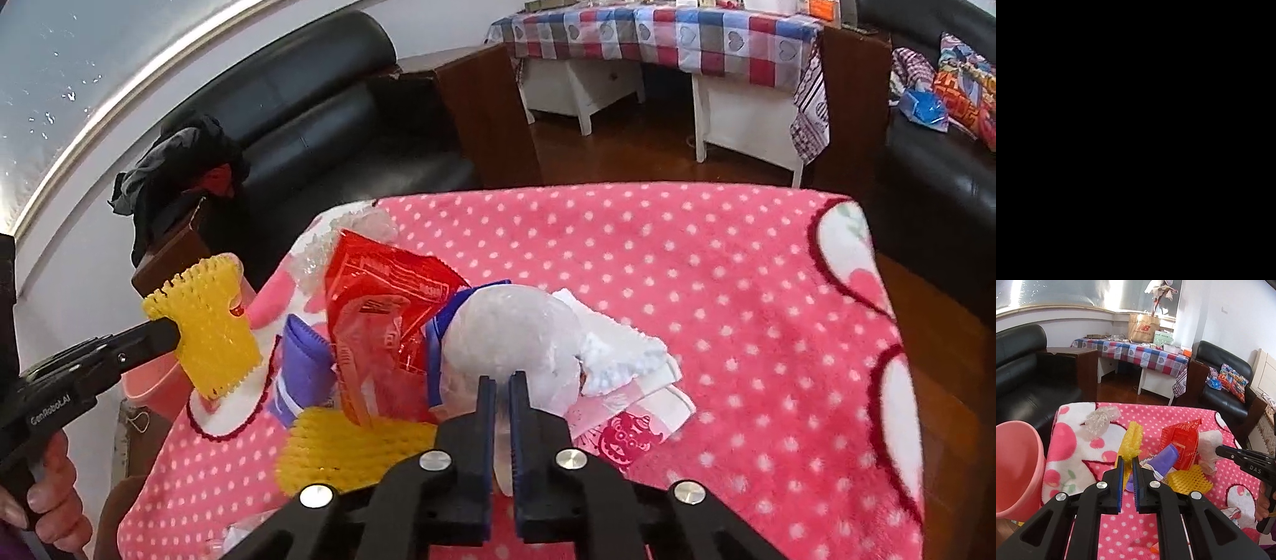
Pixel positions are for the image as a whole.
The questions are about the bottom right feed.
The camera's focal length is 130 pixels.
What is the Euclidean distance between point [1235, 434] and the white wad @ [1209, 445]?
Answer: Roughly 1.279 meters in a straight line.
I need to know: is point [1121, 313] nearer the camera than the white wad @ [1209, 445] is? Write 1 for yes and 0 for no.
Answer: 0
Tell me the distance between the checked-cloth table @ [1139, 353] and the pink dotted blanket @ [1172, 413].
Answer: Somewhere around 0.994 meters.
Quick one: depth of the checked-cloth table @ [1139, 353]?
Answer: It's about 1.151 meters away.
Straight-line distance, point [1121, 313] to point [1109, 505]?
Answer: I get 2.304 meters.
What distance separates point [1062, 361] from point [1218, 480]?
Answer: About 0.887 meters.
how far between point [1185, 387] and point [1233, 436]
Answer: The distance is about 0.839 meters.
